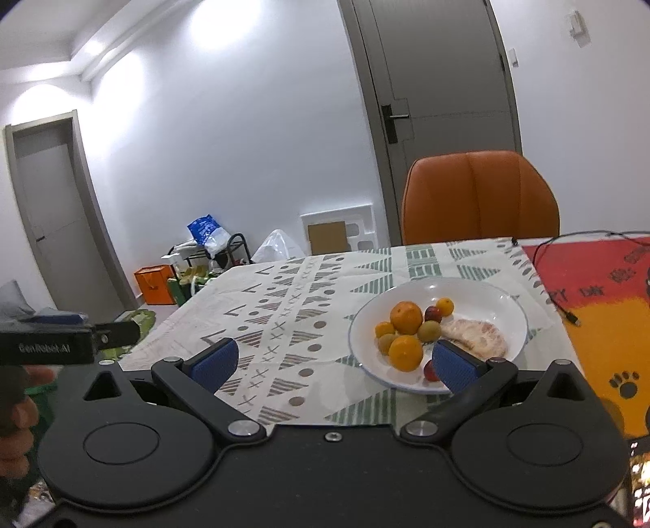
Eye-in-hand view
Question: Which half of the picture (right or left) would you mask so that the dark red fruit at pixel column 432, row 314 stays visible?
Answer: Left.

Question: If someone accidentally deleted half the image and the part of the white plate at pixel column 479, row 301 survived, which half went, right or left?
Answer: Left.

